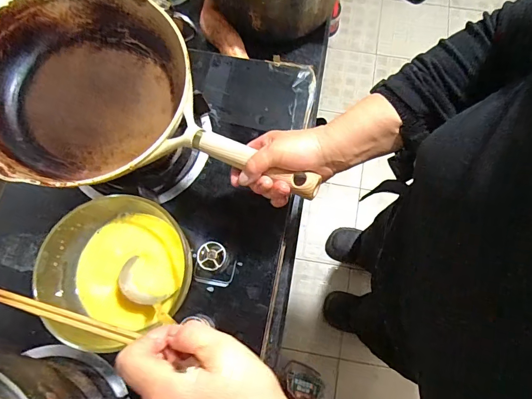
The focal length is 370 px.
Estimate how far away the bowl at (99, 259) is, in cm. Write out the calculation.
Edge pixels: (32, 274), (192, 274)
Real size ~ 20.0 cm
Size in the image = 192 - 32 = 160 px
Depth = focal length * real size / size in the image = 370 * 20.0 / 160 = 46.2 cm
